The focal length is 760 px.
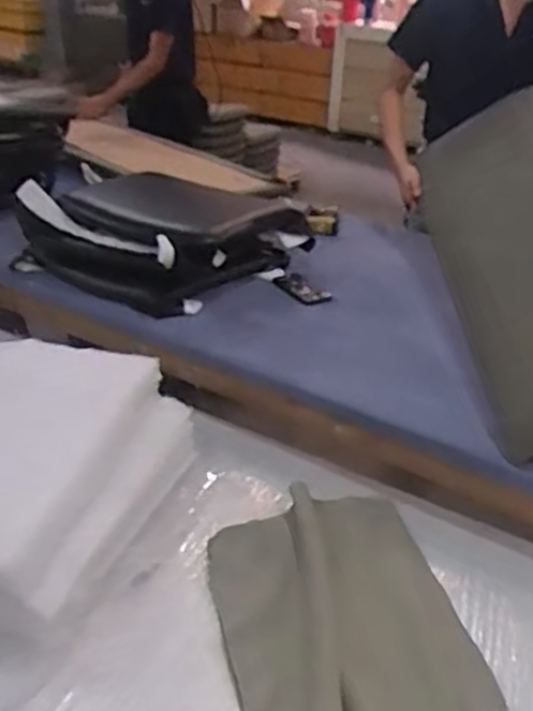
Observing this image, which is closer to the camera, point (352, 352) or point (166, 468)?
point (166, 468)

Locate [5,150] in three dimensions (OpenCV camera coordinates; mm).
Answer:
(-648, -508, 1981)

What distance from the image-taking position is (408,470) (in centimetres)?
141.1

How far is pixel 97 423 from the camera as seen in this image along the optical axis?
141.4 centimetres

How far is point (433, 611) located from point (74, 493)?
1.899 ft

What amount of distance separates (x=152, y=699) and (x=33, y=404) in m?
0.64

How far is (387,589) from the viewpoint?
1134 millimetres

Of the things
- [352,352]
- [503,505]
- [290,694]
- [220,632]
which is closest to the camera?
[290,694]

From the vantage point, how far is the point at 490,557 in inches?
48.81

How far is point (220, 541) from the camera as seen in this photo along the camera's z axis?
1228mm

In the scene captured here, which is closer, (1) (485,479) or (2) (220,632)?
(2) (220,632)

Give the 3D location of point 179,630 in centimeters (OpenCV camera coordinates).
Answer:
(-12.5, 39.6, 108.3)

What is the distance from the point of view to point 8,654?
1016 millimetres

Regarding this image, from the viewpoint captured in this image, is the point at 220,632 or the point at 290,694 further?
the point at 220,632

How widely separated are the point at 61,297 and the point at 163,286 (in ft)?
0.84

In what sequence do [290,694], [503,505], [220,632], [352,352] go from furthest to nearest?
1. [352,352]
2. [503,505]
3. [220,632]
4. [290,694]

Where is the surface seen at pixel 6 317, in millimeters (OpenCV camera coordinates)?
(-630, -89, 1904)

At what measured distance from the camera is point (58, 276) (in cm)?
177.6

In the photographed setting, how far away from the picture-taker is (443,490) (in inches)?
53.72

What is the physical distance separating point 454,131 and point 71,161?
103.6cm

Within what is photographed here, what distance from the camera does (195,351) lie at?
1636mm

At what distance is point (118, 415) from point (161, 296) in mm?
369

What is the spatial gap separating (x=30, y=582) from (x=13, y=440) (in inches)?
15.83
